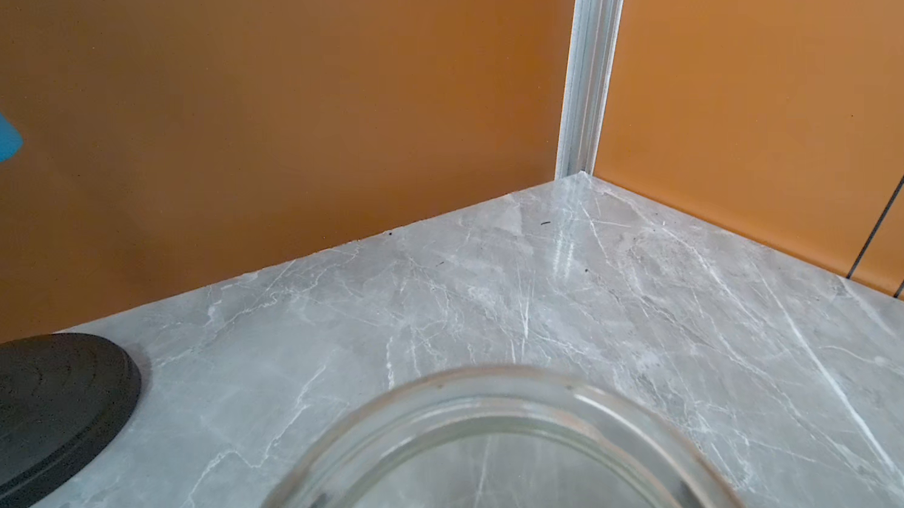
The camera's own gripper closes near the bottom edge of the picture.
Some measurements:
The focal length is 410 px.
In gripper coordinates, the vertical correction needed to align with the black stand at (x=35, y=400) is 5 cm down.
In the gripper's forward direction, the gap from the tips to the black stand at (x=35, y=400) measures 9 cm.
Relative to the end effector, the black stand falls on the left.
